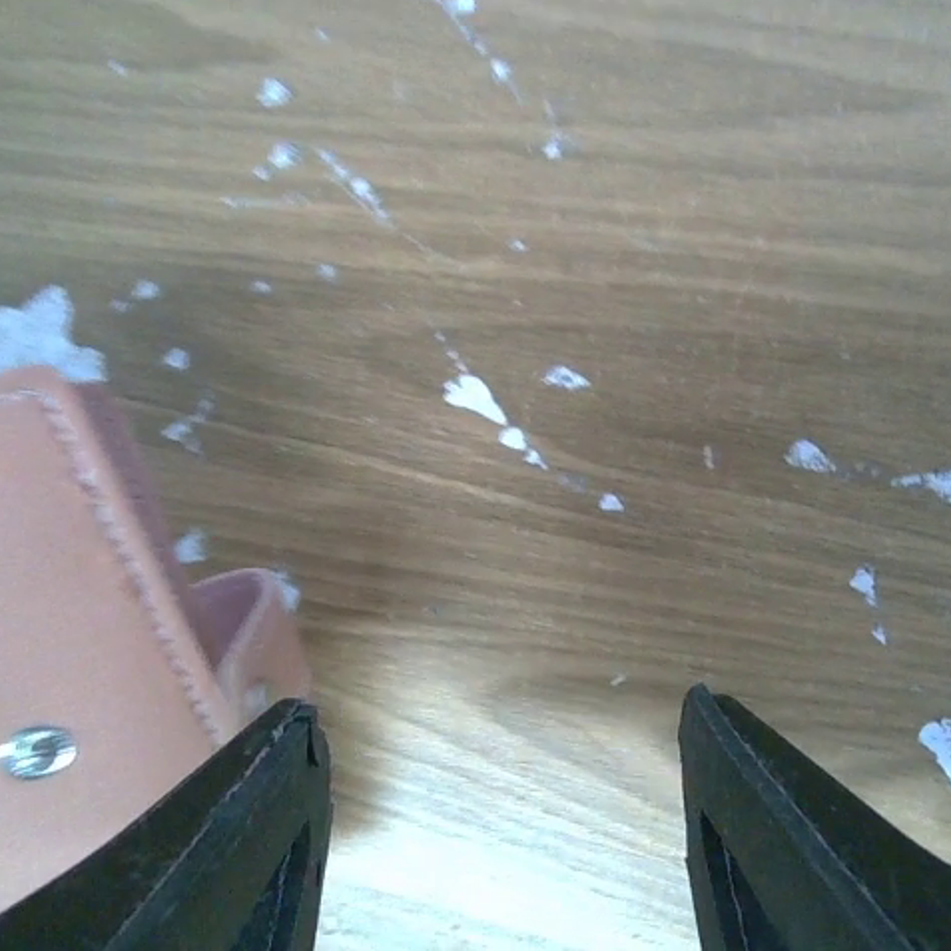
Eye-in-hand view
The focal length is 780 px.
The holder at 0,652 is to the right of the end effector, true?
No
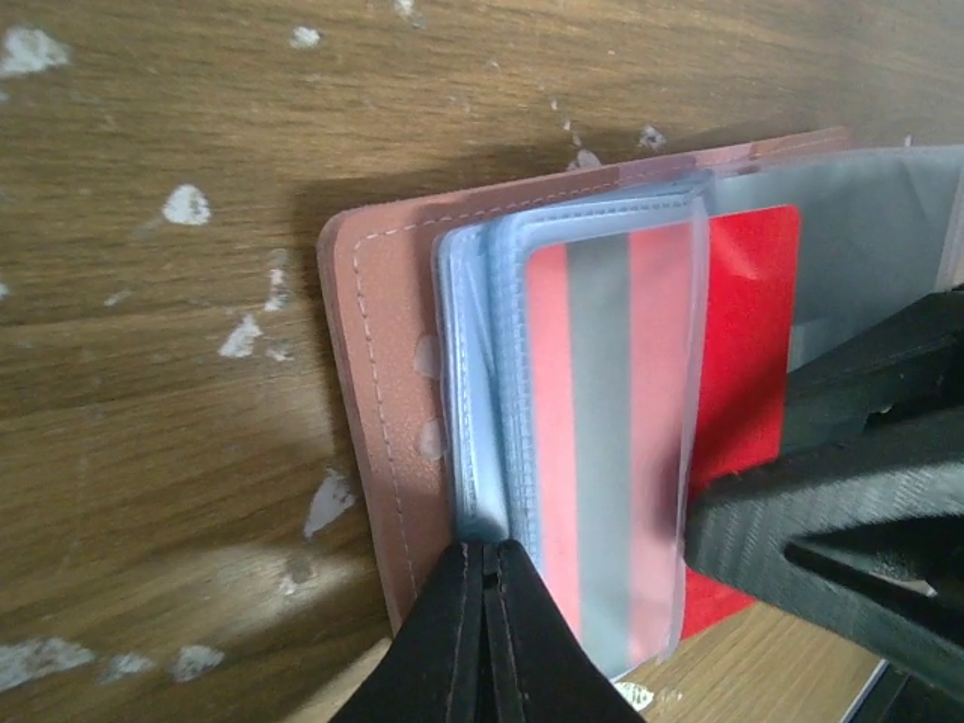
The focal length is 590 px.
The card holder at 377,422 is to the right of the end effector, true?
No
